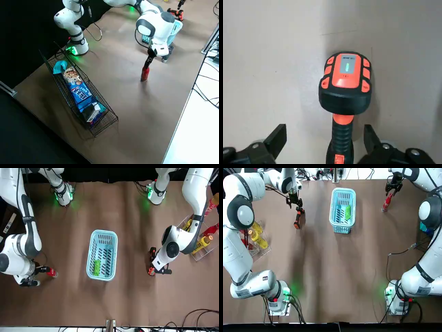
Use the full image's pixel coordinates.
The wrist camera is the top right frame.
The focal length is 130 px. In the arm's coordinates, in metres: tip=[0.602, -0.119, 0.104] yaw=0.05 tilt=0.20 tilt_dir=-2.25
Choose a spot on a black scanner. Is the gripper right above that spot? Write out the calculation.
Black scanner: at (345, 86)
Going straight down, the gripper lands at: (330, 114)
Error right in the picture: about 0.020 m
Error up in the picture: about 0.046 m
Picture right, in the arm's axes = (cos(yaw), sin(yaw)) = (cos(0.05), sin(0.05)) = (0.999, 0.050)
Picture up, in the arm's axes = (-sin(yaw), cos(yaw)) = (-0.050, 0.999)
Move = error right * picture right + error up * picture up = 0.020 * (0.999, 0.050) + 0.046 * (-0.050, 0.999) = (0.018, 0.047) m
Target = tip + move = (0.602, -0.119) + (0.018, 0.047) = (0.620, -0.072) m
Distance to move = sqrt(0.018^2 + 0.047^2) = 0.050 m
Lined up (within 0.02 m)? 0.050 >= 0.02, so no
